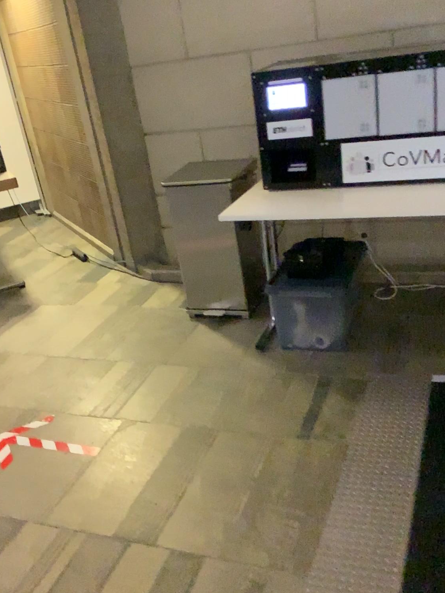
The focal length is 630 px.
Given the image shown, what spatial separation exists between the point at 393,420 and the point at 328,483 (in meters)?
0.41

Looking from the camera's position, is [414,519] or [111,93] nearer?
[414,519]

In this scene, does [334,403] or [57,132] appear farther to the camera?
[57,132]

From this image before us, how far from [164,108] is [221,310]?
4.41 ft

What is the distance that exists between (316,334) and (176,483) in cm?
102

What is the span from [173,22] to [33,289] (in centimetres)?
192

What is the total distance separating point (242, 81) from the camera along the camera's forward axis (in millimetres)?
3617

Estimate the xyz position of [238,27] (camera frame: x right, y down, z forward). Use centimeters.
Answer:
(9, -147, 349)

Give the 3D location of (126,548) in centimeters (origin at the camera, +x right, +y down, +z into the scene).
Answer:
(-31, 80, 198)

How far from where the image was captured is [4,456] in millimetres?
2523

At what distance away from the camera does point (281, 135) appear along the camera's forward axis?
277 centimetres

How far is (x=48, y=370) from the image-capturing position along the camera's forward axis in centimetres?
314

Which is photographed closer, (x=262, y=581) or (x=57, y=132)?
(x=262, y=581)

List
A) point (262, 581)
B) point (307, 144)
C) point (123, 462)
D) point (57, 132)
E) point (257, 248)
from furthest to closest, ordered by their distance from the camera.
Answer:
1. point (57, 132)
2. point (257, 248)
3. point (307, 144)
4. point (123, 462)
5. point (262, 581)

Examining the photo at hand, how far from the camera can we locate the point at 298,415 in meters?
2.51

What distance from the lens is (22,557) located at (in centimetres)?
200

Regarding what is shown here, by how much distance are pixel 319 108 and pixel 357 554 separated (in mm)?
1784

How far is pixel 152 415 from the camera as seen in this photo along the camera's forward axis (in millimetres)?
2654

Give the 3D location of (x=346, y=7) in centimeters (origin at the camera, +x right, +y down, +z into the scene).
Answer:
(63, -148, 326)

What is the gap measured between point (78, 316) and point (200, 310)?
0.77 meters

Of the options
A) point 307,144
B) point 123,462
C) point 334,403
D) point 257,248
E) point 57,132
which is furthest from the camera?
point 57,132

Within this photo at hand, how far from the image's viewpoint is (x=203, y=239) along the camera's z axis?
329 centimetres

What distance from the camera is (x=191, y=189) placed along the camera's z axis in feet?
10.5
